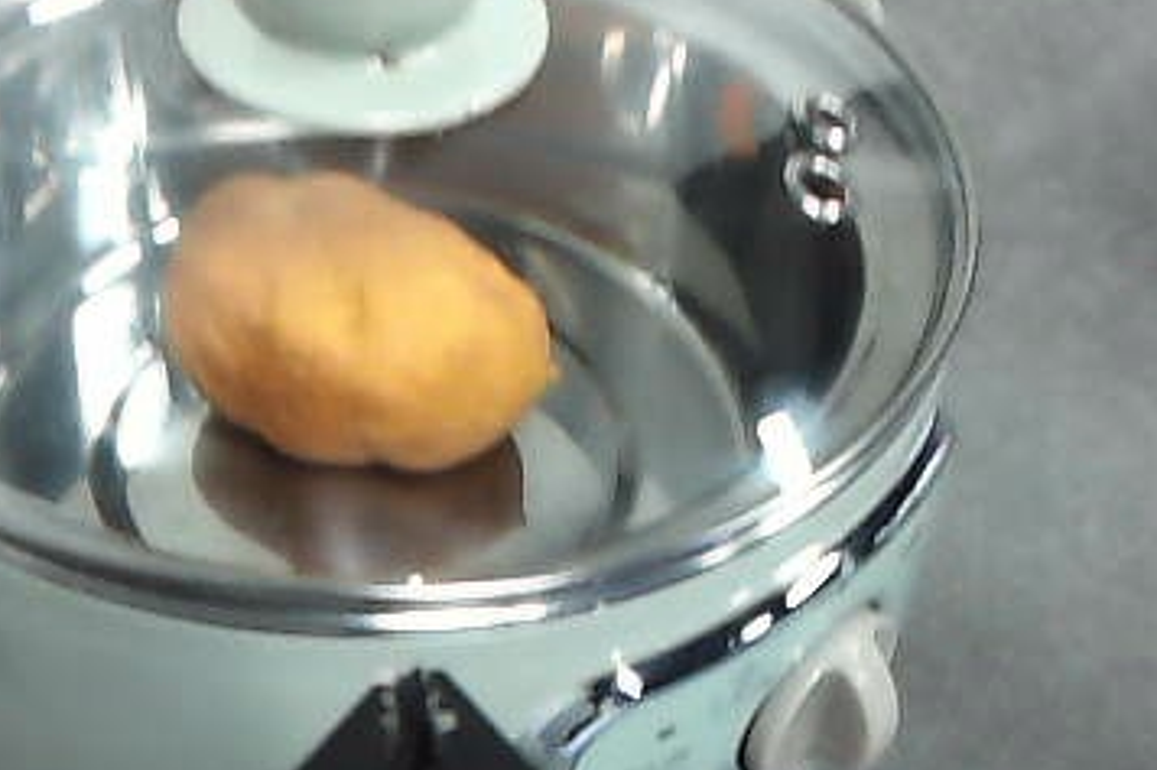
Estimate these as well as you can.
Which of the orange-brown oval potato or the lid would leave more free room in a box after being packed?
the orange-brown oval potato
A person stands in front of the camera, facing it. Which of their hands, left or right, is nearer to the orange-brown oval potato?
right
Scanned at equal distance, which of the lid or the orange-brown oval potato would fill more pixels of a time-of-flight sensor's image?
the lid
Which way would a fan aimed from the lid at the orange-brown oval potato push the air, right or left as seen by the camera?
left
